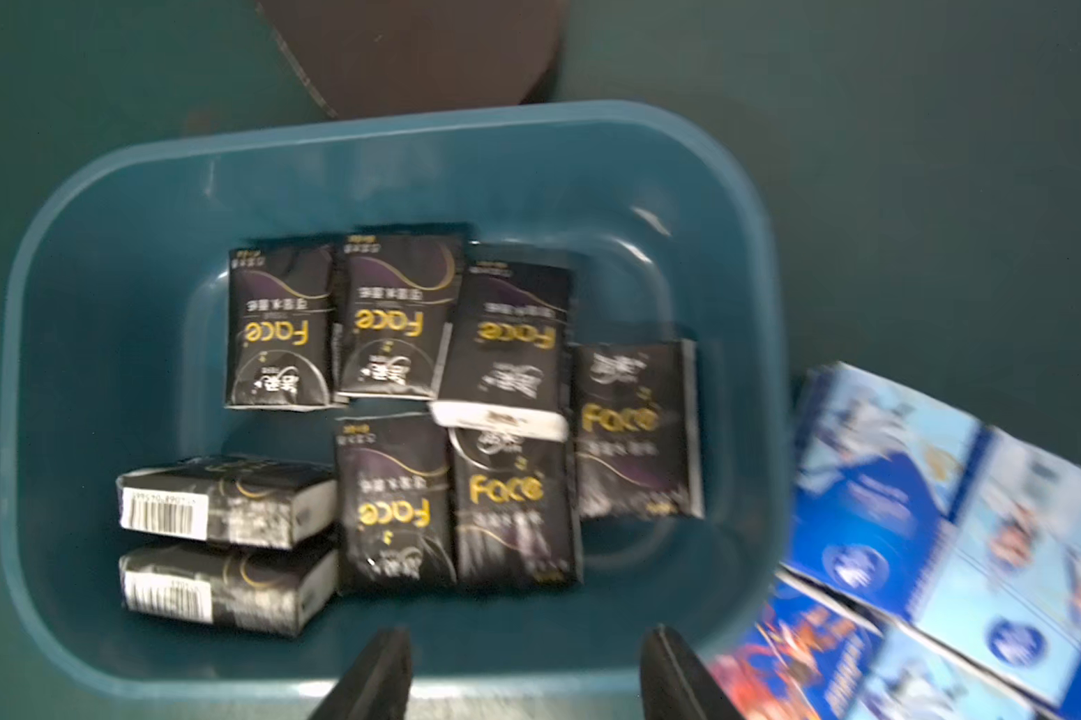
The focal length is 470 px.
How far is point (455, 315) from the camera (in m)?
0.190
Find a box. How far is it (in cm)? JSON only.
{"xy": [121, 275], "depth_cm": 18.5}
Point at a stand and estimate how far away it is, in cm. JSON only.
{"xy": [410, 43], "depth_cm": 21.0}
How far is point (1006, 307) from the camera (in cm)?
20.2
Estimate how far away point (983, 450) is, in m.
0.172
